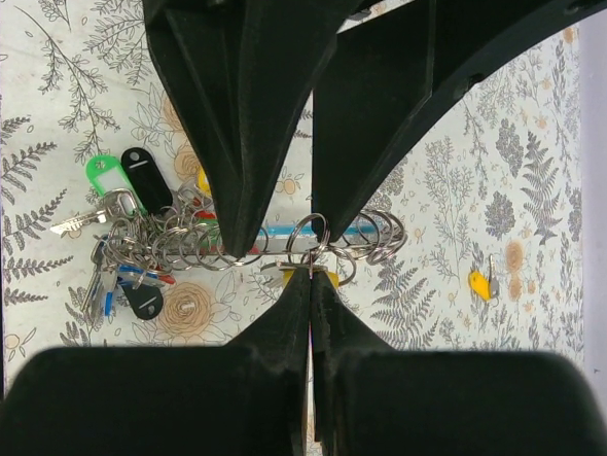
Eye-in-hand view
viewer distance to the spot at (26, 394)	32mm.
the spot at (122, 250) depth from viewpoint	264mm.
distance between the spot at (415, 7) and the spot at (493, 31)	26mm.
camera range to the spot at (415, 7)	108mm.
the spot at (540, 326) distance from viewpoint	531mm.
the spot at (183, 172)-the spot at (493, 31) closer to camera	The spot at (493, 31).
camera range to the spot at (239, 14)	104mm.
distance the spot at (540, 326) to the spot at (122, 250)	526mm.
